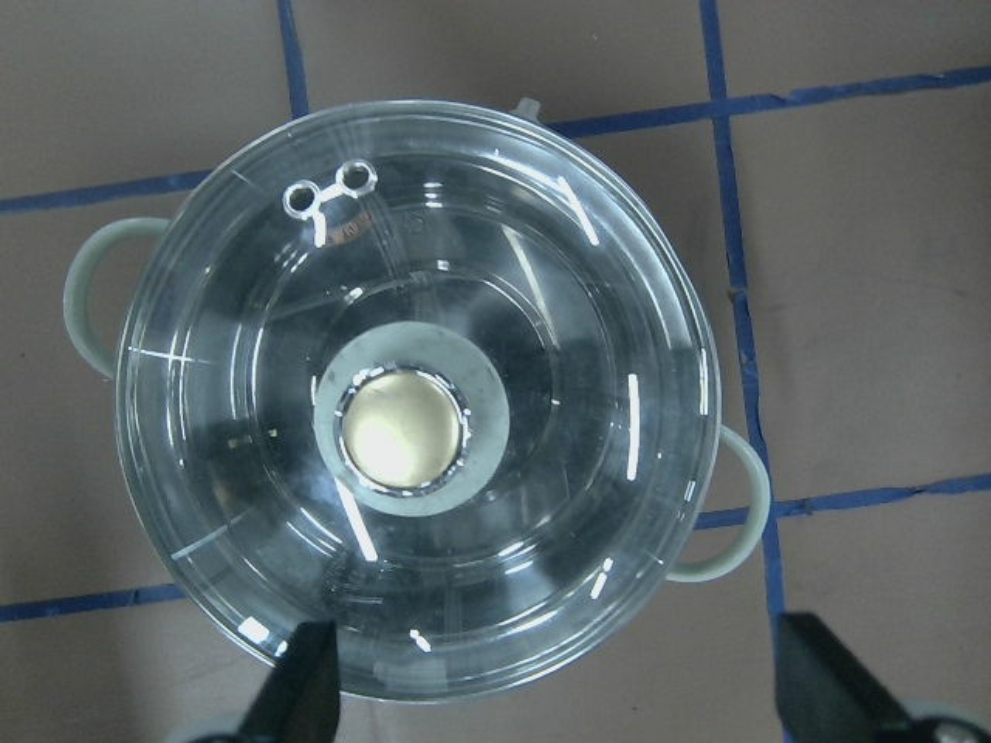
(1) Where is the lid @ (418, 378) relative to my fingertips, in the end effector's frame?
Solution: Left 3.8 centimetres, up 4.7 centimetres and forward 7.6 centimetres.
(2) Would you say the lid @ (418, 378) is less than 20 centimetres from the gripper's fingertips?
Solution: Yes.
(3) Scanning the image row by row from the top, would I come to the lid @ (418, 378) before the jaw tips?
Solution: Yes.
